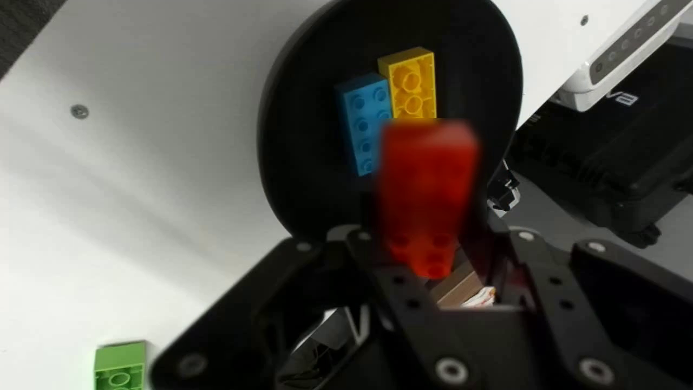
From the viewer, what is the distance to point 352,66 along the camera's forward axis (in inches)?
9.99

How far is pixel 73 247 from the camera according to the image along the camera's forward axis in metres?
0.248

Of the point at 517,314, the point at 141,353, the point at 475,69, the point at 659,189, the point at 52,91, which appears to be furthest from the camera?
the point at 659,189

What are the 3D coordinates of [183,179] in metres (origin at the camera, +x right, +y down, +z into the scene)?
(-0.107, -0.011, 0.256)

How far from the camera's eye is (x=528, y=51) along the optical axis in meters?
0.320

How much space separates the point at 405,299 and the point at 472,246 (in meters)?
0.076

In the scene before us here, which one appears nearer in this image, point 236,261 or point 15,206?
point 15,206

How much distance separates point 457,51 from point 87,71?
0.689ft

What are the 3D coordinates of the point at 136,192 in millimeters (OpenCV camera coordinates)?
(-132, -3, 248)

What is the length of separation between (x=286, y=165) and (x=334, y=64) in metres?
0.071

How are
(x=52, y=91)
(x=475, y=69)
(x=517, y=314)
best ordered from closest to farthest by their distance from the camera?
1. (x=517, y=314)
2. (x=52, y=91)
3. (x=475, y=69)

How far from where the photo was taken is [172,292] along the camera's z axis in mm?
292

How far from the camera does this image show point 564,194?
3.304ft

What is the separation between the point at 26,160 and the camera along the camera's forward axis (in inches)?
8.55

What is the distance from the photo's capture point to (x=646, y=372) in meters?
0.078

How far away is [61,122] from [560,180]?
3.350 ft

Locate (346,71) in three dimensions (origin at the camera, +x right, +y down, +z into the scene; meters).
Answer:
(-0.001, -0.080, 0.255)

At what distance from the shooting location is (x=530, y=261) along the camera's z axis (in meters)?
0.108

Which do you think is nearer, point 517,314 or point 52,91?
point 517,314

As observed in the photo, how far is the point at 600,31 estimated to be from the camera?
1.121 feet

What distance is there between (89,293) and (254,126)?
0.158m

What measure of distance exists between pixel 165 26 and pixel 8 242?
6.15 inches

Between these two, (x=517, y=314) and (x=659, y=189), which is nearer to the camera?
(x=517, y=314)
